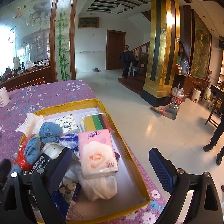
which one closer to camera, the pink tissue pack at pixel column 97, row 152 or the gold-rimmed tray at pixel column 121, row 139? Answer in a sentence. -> That's the pink tissue pack.
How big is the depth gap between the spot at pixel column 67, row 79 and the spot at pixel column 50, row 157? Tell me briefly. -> By about 121.4 cm.
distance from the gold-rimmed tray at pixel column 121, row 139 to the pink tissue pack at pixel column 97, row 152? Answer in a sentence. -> That's roughly 6.3 cm.
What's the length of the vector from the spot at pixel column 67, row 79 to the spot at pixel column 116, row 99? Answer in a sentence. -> I'd say 113.9 cm.
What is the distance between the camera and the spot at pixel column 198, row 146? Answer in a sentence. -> Its depth is about 114.7 cm.
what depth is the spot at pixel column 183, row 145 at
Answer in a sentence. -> It's 118.8 cm away.
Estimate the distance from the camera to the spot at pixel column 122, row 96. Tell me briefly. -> About 236.4 cm from the camera.
